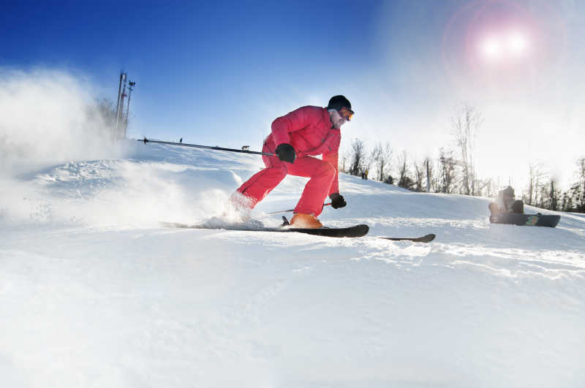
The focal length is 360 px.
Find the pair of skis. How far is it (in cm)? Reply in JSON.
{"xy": [308, 231], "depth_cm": 286.6}
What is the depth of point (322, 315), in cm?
134.0
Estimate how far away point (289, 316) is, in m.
1.334
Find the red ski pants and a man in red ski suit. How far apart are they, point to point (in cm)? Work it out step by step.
Red ski pants: at (295, 169), depth ≈ 336.5 cm
Man in red ski suit: at (300, 158), depth ≈ 334.8 cm
Difference across the image ≈ 10.7 cm
Depth difference = 336.5 - 334.8 = 1.7 cm
Distance = sqrt(difference across the image^2 + depth difference^2) = sqrt(10.7^2 + 1.7^2) = 10.8 cm
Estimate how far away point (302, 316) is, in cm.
133.6
